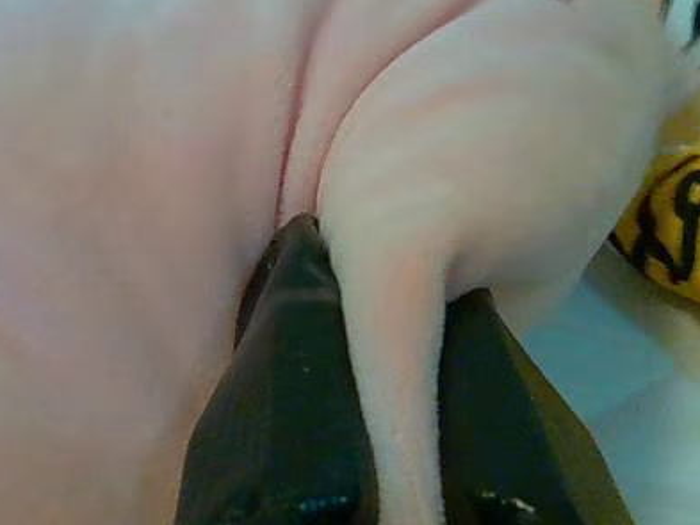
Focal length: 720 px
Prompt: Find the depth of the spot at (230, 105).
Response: 10.9 cm

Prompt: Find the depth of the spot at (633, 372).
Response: 23.8 cm

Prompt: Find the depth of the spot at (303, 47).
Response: 11.2 cm

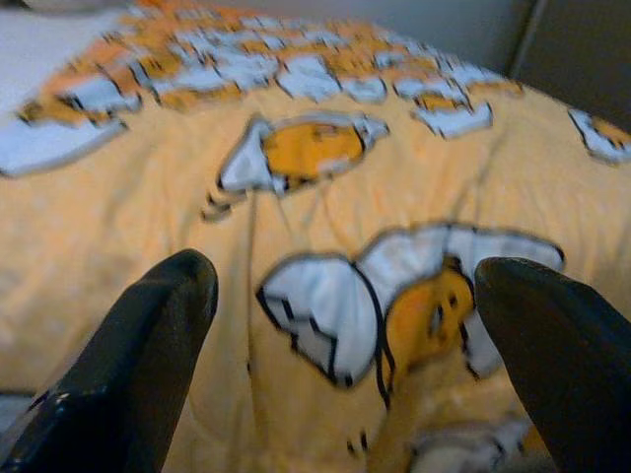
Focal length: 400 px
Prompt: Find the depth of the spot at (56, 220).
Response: 32.4 cm

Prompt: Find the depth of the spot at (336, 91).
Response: 64.9 cm

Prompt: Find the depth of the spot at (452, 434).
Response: 36.3 cm

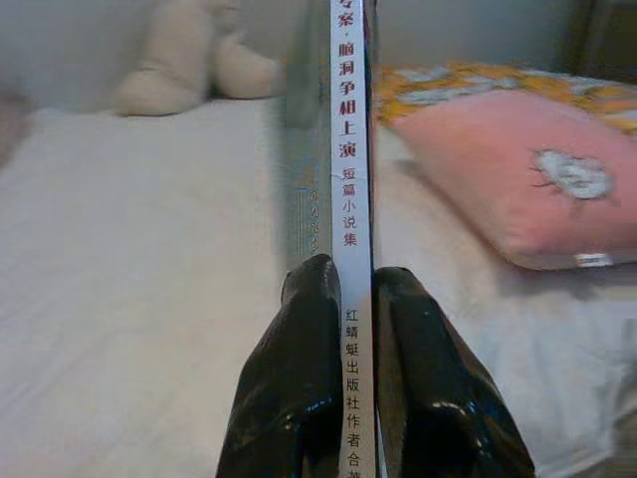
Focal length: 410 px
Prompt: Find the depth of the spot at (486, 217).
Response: 50.2 cm

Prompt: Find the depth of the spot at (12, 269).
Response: 51.8 cm

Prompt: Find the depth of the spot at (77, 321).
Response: 42.9 cm

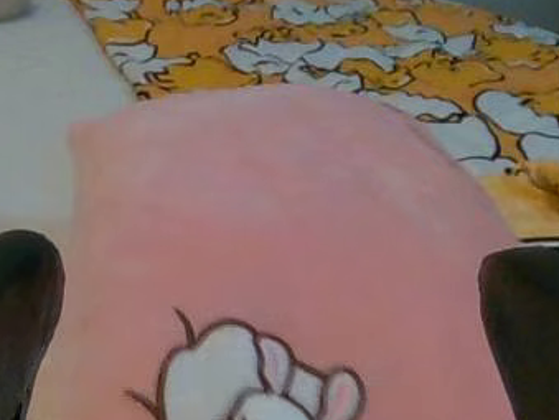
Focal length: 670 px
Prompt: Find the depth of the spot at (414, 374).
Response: 24.1 cm

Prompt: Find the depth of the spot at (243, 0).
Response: 120.3 cm

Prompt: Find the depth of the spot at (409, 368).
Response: 24.3 cm

